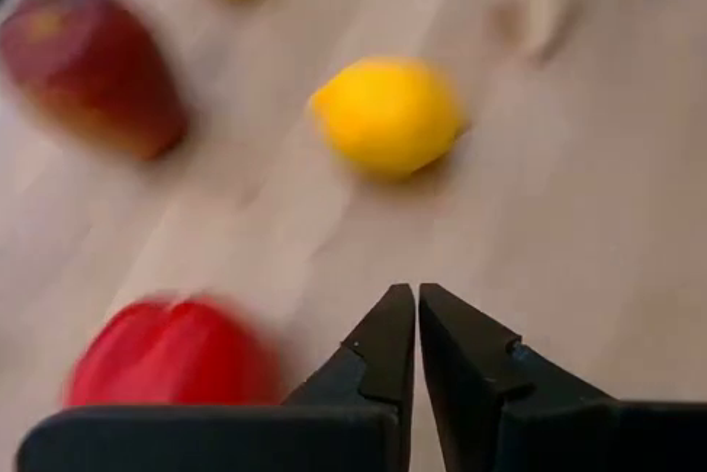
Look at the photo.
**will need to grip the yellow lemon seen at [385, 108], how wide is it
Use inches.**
It measures about 2.4 in.

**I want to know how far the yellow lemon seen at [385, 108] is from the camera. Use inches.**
Roughly 8.4 in from the viewpoint.

